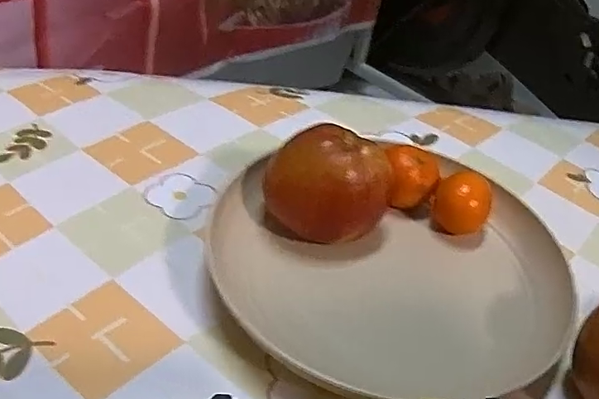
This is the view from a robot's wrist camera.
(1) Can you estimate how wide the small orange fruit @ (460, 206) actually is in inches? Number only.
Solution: 1.3
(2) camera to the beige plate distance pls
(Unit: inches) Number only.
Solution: 12.6
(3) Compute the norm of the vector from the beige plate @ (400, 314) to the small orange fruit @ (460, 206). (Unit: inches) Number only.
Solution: 3.2
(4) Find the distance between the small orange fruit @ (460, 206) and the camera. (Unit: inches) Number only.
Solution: 14.1
